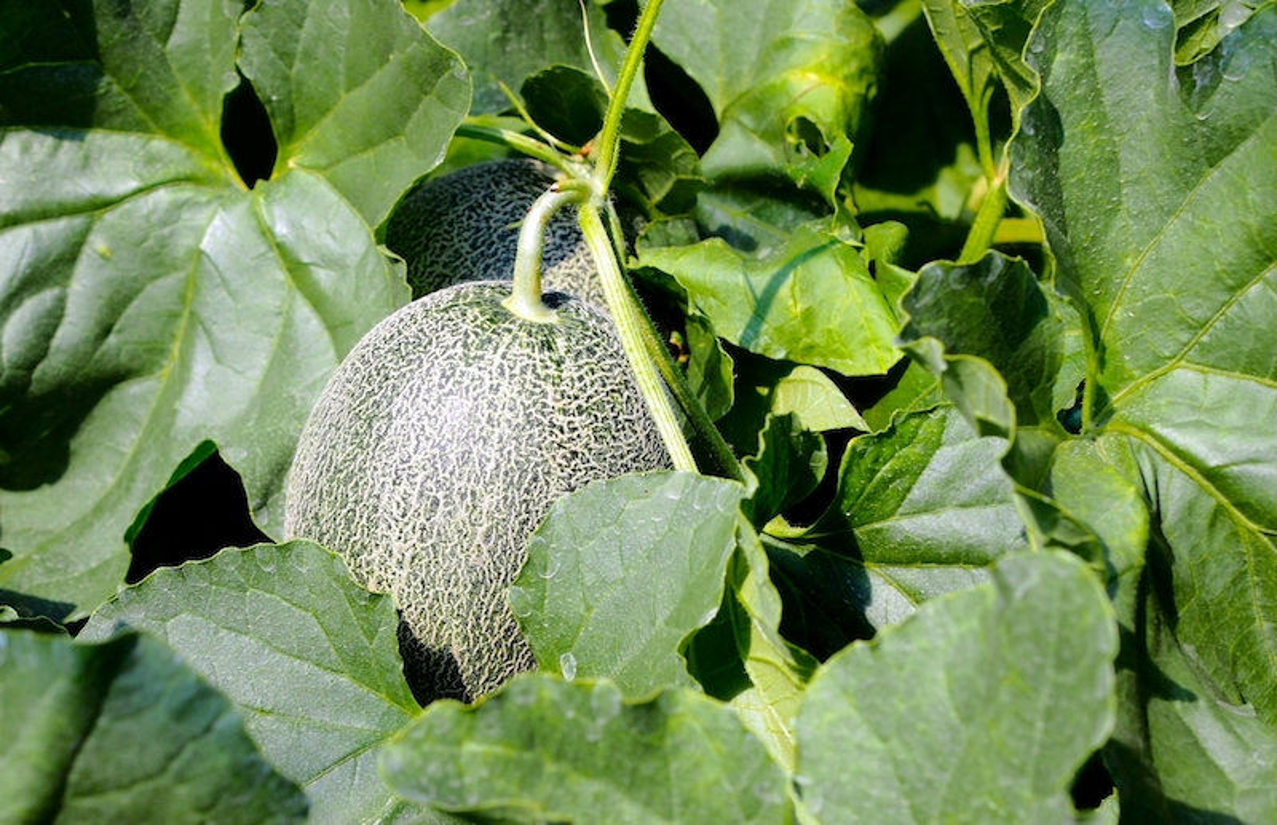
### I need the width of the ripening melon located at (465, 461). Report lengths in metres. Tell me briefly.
Close to 0.143 m.

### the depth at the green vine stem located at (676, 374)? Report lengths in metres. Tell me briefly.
Roughly 0.652 m.

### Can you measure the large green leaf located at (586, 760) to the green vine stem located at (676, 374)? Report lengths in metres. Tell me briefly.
About 0.193 m, straight-line.

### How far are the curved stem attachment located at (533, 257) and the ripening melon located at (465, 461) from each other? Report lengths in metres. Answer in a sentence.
It comes to 0.086 m.

